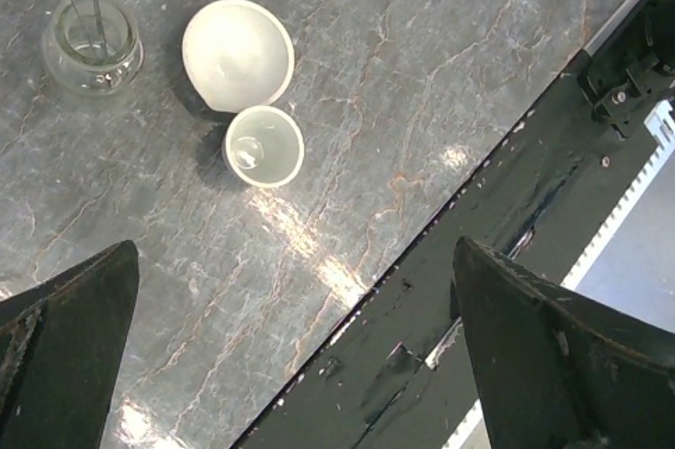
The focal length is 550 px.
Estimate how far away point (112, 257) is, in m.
0.130
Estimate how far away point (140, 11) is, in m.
0.314
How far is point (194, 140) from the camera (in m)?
0.322
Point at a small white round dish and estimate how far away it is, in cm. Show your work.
Pixel: (236, 43)
Opposite edges: (186, 68), (290, 39)
Apparent size = sqrt((290 - 186)^2 + (68 - 39)^2) = 108 px
True size: about 6.4 cm
Distance = focal length * true size / apparent size = 550 * 6.4 / 108 = 32.6 cm
